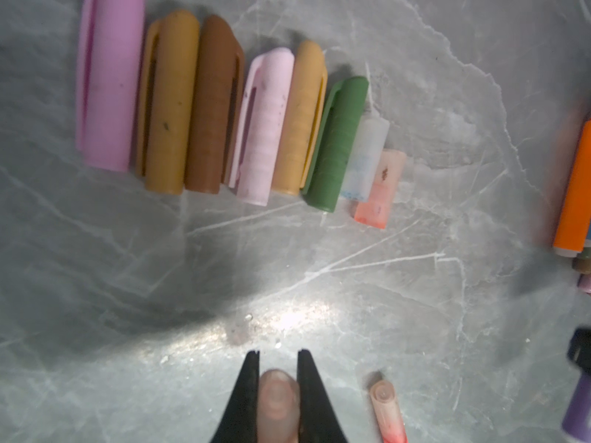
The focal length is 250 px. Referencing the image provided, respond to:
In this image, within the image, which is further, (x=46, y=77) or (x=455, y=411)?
(x=455, y=411)

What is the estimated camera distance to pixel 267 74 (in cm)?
9.5

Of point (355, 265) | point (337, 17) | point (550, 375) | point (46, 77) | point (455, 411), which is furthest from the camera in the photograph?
point (550, 375)

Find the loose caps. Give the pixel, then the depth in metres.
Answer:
[170, 104], 0.083 metres

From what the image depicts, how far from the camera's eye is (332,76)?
0.385ft

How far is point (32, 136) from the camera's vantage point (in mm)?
78

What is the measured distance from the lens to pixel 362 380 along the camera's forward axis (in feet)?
0.510

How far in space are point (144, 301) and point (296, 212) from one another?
7.5cm

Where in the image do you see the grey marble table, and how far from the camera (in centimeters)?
(56, 268), 8.5 centimeters

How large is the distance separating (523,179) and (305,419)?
0.715 ft

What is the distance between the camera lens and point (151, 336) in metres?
0.102

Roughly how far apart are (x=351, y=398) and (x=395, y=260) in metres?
0.085

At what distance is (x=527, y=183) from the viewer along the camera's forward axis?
0.191 meters

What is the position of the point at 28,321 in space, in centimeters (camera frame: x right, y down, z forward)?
(-9.8, 3.4, 8.4)

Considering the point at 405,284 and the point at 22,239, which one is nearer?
the point at 22,239

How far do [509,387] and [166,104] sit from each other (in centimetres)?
32.5

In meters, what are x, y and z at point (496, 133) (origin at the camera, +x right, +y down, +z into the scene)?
(0.130, -0.053, 0.170)

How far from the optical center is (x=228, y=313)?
0.374 feet

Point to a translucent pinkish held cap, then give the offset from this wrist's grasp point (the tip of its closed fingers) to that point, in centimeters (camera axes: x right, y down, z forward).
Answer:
[277,399], offset (0.1, -0.6, -2.5)

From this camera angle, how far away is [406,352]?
168 mm
